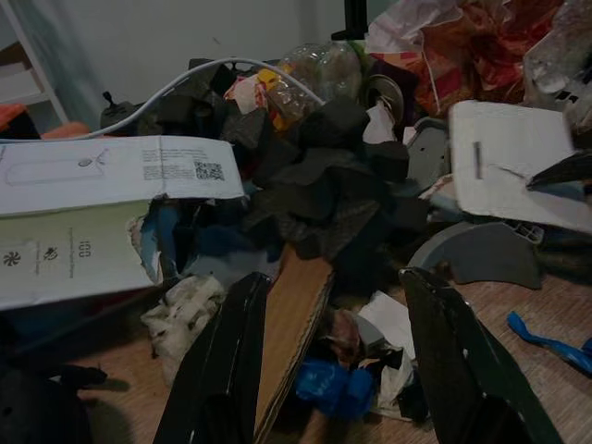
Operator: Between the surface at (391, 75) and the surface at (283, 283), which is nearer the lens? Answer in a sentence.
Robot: Comparing how far the surface at (283, 283) and the surface at (391, 75) are from the camera, the nearer is the surface at (283, 283).
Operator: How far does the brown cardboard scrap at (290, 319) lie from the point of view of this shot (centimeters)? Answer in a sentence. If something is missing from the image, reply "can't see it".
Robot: The distance between the lens and the brown cardboard scrap at (290, 319) is 20.3 cm.
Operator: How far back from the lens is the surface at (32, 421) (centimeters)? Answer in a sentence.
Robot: By my estimate, the surface at (32, 421) is 15.4 cm from the camera.
